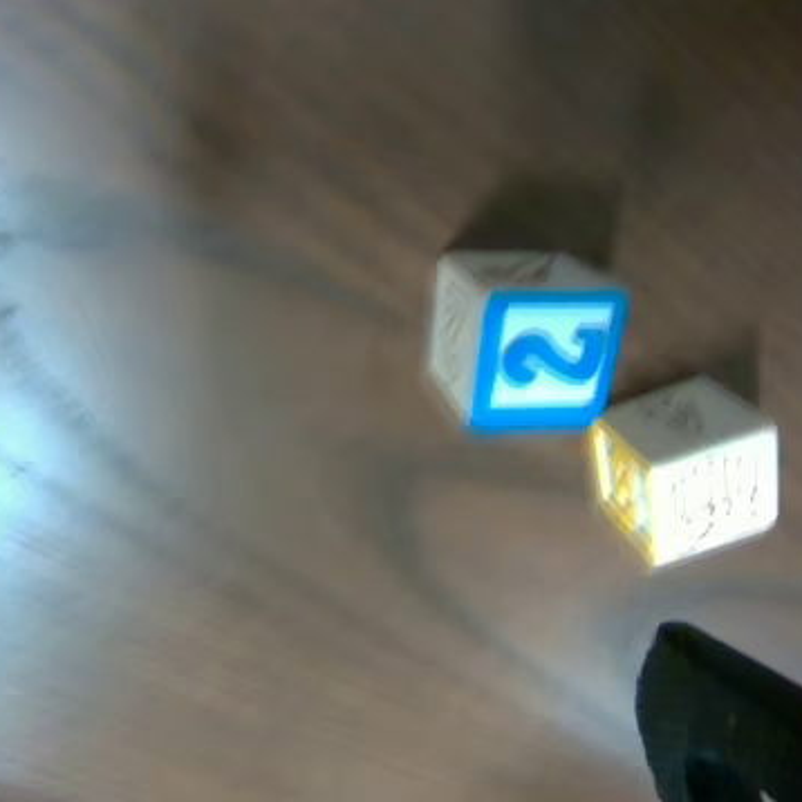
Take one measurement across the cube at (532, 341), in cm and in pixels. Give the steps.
Actual span ≈ 3.9 cm
Endpoints: (431, 341), (619, 341)
Apparent span = 619 − 431 = 188 px
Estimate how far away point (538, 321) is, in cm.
13.7
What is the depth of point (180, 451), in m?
0.175
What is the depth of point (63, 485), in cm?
17.6
